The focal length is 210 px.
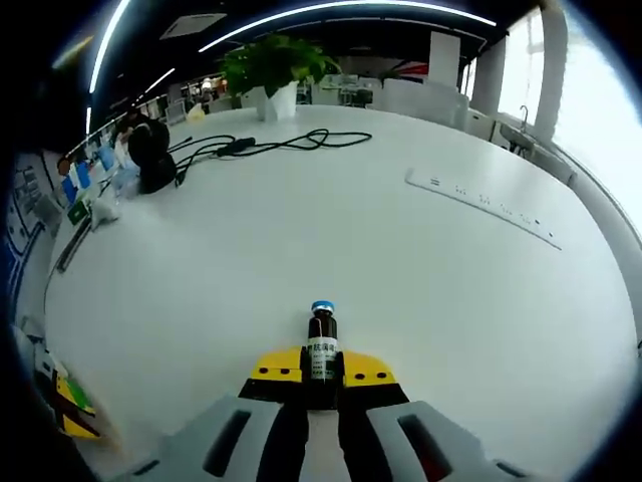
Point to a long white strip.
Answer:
(482, 208)

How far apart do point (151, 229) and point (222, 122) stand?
736mm

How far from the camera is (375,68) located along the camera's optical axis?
12.711ft

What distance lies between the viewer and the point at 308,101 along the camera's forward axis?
3829 millimetres

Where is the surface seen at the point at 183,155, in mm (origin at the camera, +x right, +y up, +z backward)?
(-405, 255, -441)

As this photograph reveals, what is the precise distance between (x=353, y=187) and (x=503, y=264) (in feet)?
0.678

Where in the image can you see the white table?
(401, 250)

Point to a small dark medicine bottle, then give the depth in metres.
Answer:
(321, 347), 0.101 metres

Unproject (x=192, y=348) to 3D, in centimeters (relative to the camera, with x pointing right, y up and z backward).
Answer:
(-10.3, -7.6, -12.1)

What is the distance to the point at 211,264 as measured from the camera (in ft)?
0.585

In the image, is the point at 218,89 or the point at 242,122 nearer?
the point at 242,122

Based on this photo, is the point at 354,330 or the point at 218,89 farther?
the point at 218,89

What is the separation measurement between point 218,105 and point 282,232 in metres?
5.150

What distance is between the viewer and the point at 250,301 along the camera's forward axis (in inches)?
6.01

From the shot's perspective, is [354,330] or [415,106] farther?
[415,106]

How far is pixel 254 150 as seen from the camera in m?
0.381

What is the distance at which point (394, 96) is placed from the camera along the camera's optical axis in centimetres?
90.4

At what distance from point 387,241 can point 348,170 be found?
156 millimetres

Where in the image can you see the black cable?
[270, 148]

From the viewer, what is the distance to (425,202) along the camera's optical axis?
0.246 metres

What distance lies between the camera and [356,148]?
1.227 ft

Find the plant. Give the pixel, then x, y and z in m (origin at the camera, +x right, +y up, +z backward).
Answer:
(273, 70), at (-0.160, 0.498, -0.427)
